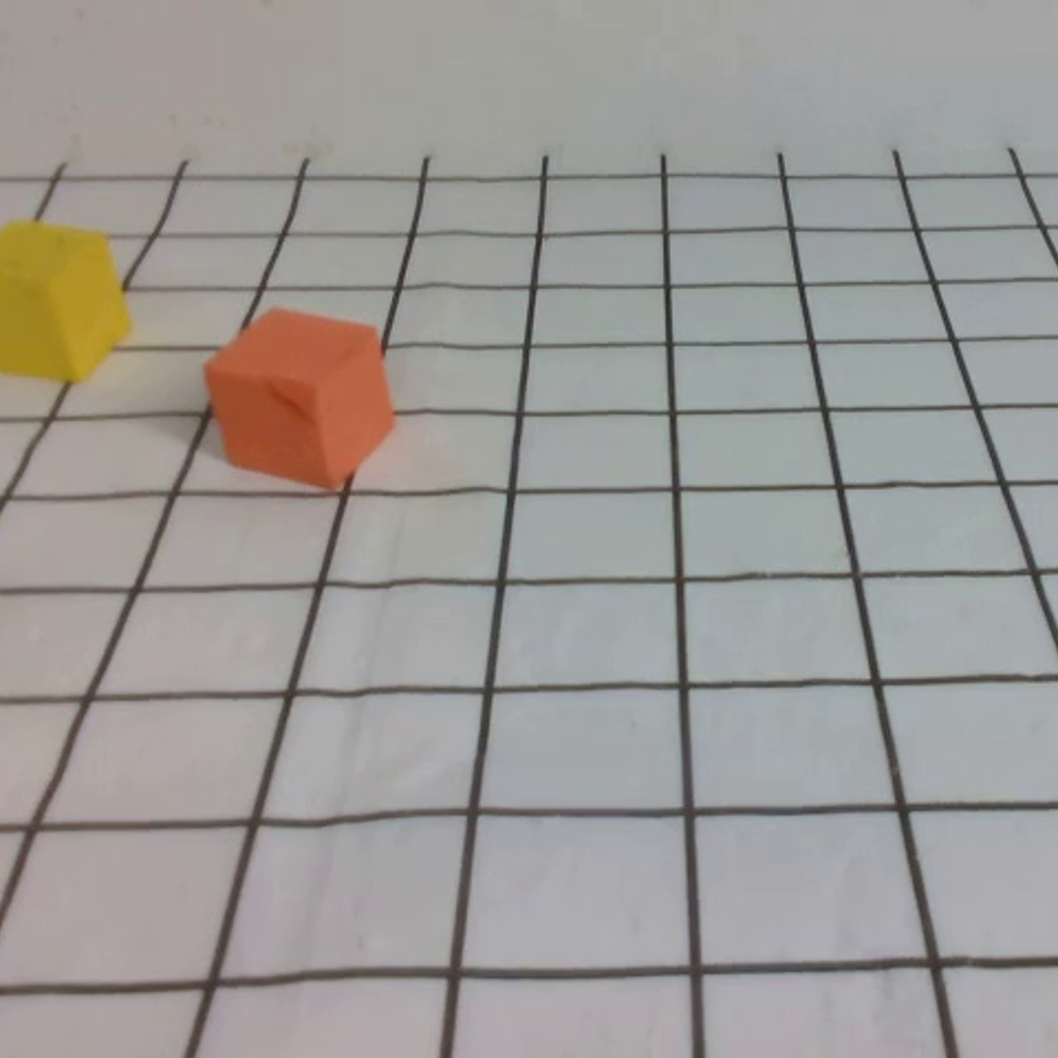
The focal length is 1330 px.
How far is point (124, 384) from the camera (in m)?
0.36
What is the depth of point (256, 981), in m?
0.24
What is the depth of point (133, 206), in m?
0.43
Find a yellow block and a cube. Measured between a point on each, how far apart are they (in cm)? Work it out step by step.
Yellow block: pixel (47, 298), depth: about 34.7 cm
Cube: pixel (303, 397), depth: about 31.7 cm
Offset across the image: about 8.0 cm
Depth offset = 34.7 - 31.7 = 3.0 cm
Total distance = sqrt(offset across the image^2 + depth offset^2) = sqrt(8.0^2 + 3.0^2) = 8.5 cm
